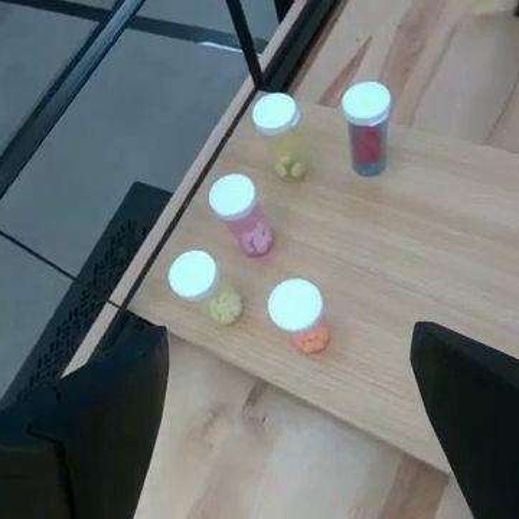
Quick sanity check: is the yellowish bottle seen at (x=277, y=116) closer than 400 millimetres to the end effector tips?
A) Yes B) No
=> A) Yes
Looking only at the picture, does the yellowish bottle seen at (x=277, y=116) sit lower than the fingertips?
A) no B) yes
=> A) no
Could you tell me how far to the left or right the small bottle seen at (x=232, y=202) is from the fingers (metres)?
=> left 0.018 metres
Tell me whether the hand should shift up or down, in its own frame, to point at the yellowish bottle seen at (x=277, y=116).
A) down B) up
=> B) up
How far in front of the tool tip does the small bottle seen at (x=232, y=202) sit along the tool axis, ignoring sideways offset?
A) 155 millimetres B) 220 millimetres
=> A) 155 millimetres
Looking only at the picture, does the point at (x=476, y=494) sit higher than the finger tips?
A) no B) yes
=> A) no
